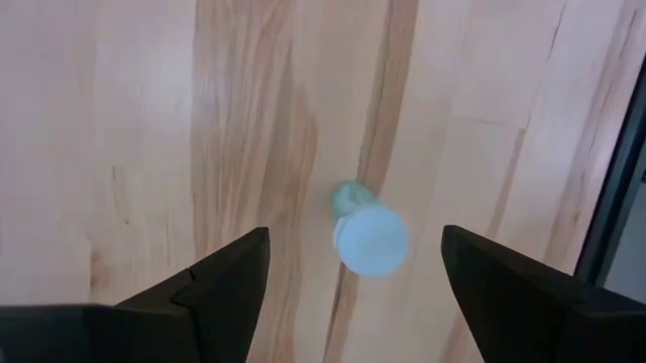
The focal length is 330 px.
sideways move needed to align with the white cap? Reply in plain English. For the fingers to line up with the white cap, the hand should shift 6mm right.
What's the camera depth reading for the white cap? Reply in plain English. Seen from the camera, the white cap lies at a depth of 121mm.
